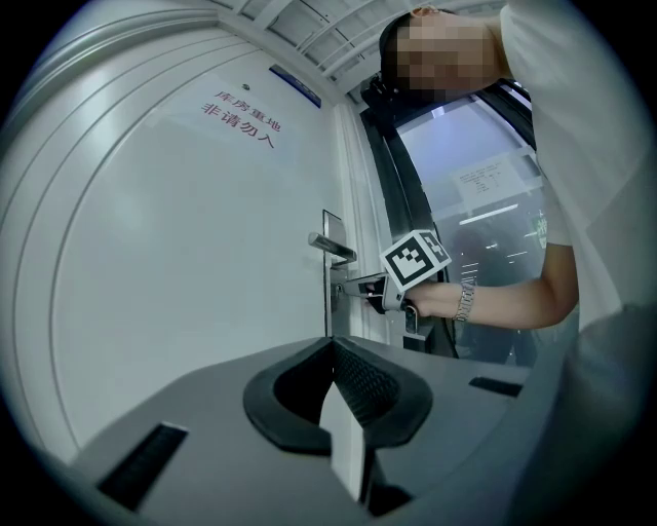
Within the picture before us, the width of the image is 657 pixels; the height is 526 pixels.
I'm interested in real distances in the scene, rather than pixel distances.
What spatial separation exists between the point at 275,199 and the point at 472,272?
2.443ft

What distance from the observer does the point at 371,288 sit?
0.842ft

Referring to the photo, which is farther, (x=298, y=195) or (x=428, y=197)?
(x=428, y=197)

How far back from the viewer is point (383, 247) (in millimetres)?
507

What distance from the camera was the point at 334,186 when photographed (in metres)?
0.444

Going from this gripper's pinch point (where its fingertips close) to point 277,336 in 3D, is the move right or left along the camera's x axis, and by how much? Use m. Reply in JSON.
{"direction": "left", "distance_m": 0.090}

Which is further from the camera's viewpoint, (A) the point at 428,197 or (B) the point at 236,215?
(A) the point at 428,197

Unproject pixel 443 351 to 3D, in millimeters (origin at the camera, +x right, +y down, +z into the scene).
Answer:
(475, 373, 503)

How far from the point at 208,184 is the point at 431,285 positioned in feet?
1.224

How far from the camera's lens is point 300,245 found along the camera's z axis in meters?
0.305

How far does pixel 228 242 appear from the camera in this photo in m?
0.204

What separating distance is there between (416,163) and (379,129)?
478mm

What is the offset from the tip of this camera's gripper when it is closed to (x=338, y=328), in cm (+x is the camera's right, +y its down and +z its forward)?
(1.2, 9.1, 21.1)

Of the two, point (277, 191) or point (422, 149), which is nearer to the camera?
point (277, 191)

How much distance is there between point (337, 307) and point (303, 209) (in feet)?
0.759

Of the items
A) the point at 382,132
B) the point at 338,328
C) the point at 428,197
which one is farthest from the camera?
the point at 382,132

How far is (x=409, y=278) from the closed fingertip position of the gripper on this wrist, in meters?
0.136

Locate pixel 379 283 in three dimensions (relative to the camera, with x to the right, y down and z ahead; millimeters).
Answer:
(82, 34, 245)

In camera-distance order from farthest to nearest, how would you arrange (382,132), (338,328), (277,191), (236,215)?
1. (382,132)
2. (338,328)
3. (277,191)
4. (236,215)

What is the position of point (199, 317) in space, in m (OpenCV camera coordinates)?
(-0.163, 0.070, 0.155)

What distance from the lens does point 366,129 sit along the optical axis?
91.7 centimetres

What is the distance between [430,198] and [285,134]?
0.705 metres

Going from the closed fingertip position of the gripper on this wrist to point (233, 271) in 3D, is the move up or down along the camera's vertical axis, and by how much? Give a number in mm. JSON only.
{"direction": "up", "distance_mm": 39}

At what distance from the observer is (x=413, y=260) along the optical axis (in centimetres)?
19.3

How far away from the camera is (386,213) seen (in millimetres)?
689

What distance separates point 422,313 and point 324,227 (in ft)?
0.899

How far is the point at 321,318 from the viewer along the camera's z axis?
30.3cm
